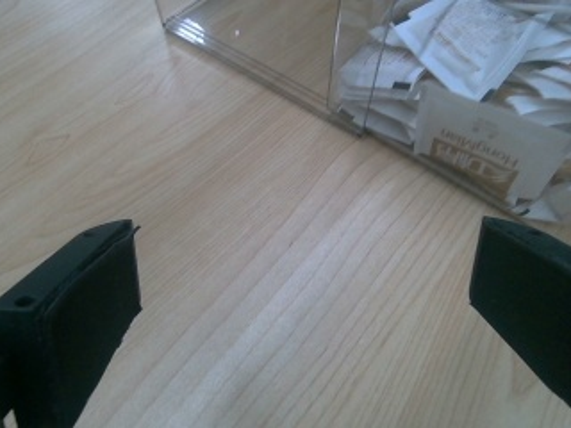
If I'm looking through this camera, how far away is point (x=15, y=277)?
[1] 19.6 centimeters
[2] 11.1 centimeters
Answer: [1]
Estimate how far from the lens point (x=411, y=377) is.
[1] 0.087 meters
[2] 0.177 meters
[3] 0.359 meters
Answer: [2]
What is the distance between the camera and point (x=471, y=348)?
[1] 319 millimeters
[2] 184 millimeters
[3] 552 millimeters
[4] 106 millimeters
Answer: [2]
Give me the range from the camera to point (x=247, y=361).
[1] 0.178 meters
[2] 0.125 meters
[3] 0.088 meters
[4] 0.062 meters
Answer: [1]
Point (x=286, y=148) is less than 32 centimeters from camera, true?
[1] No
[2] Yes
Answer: [2]
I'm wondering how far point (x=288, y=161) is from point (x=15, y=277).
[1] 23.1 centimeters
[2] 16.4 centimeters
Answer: [2]
